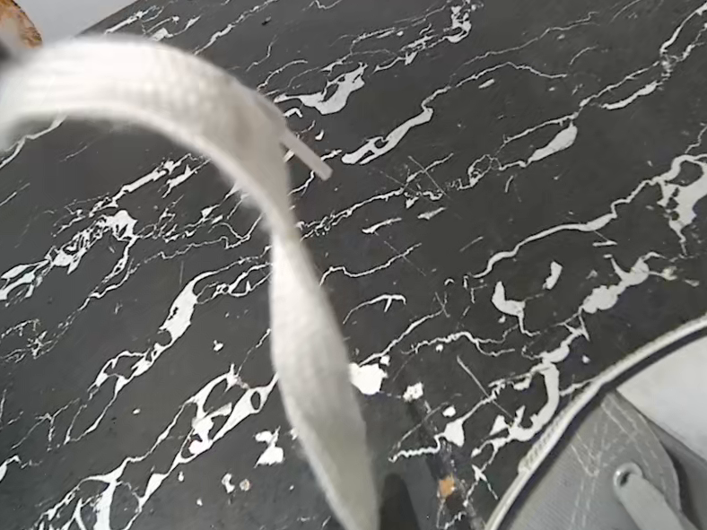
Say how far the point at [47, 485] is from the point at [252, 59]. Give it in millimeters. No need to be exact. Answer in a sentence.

Measured in 3D, the distance from the point at [47, 485] to the point at [252, 59] is 246 millimetres.

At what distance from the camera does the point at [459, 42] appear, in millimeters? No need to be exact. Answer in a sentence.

The point at [459, 42] has a depth from the camera of 325 millimetres.

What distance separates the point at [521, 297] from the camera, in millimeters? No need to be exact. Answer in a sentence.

Measured from the camera, the point at [521, 297] is 238 millimetres away.

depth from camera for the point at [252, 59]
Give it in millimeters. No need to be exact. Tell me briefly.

The depth of the point at [252, 59] is 385 millimetres.

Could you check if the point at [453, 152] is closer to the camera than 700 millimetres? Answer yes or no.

yes

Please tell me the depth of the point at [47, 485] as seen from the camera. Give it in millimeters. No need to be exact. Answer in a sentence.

Measured from the camera, the point at [47, 485] is 271 millimetres away.

